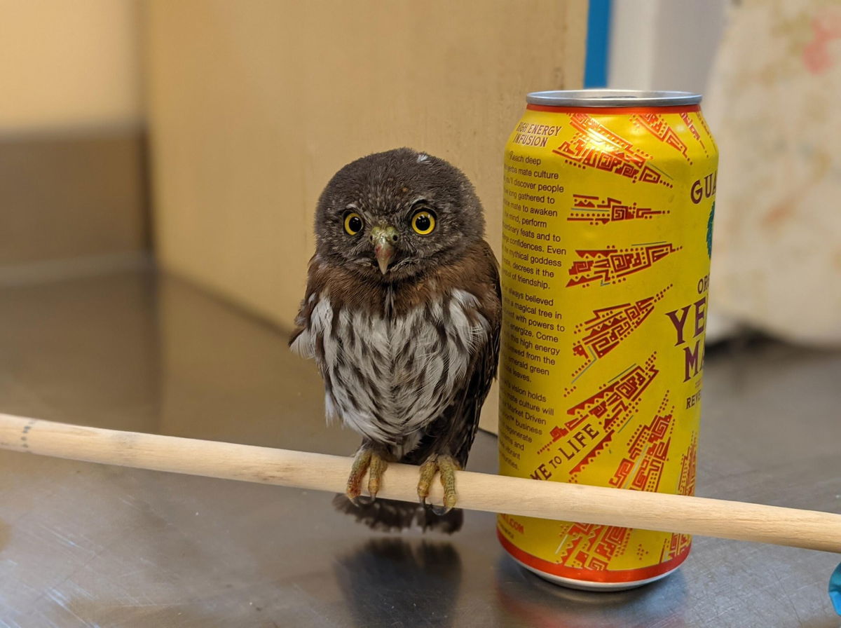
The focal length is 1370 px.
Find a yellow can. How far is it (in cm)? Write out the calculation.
Position in the image: (605, 319)
Opposite edges: (591, 588), (611, 90)
Size in the image = sqrt((611 - 591)^2 + (588 - 90)^2) = 498 px
True size ≈ 15.7 cm
Depth = focal length * true size / size in the image = 1370 * 15.7 / 498 = 43.2 cm
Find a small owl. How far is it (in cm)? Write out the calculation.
Position in the image: (404, 323)
Opposite edges: (397, 151), (411, 525)
Size in the image = sqrt((411 - 397)^2 + (525 - 151)^2) = 374 px
True size ≈ 11.9 cm
Depth = focal length * true size / size in the image = 1370 * 11.9 / 374 = 43.6 cm
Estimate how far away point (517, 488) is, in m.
0.434
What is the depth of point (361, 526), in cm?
50.1
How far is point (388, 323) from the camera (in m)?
0.431
